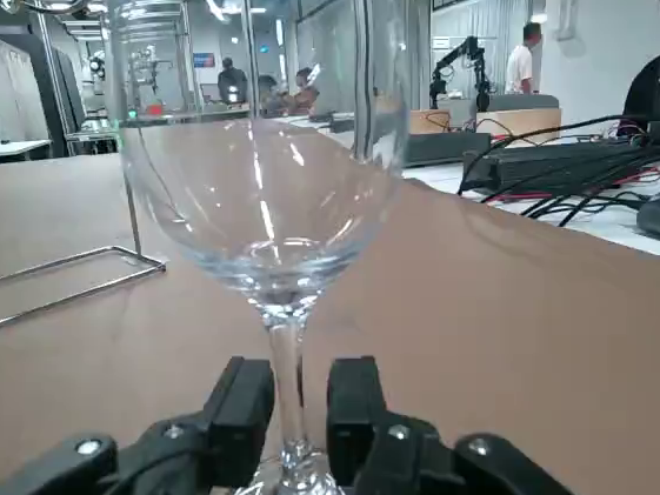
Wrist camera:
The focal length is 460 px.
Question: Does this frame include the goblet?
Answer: Yep.

